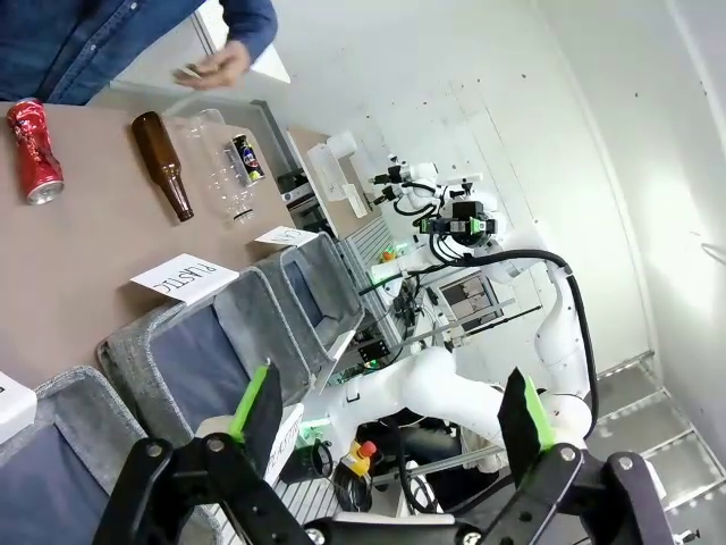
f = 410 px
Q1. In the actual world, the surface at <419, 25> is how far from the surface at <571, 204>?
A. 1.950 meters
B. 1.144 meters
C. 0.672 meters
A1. A

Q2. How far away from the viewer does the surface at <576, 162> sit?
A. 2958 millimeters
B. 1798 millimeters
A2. A

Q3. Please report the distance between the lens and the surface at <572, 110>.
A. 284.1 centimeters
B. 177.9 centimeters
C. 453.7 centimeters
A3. A

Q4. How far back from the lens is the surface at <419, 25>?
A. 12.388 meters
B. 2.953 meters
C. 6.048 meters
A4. B

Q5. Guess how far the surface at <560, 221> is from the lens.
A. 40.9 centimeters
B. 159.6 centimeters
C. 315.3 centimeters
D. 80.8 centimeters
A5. C

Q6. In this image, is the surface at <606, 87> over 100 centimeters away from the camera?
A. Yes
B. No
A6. A

